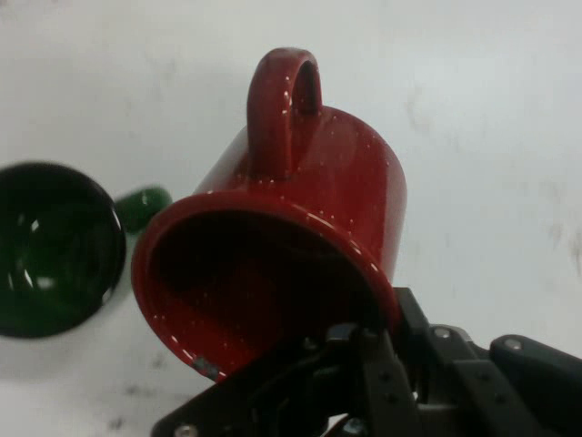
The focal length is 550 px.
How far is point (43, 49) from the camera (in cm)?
37.4
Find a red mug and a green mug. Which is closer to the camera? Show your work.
Red mug: at (277, 252), depth ≈ 22.8 cm
Green mug: at (64, 227), depth ≈ 35.5 cm
Depths: 22.8 < 35.5
Answer: red mug
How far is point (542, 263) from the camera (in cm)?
37.8
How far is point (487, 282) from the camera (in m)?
0.375
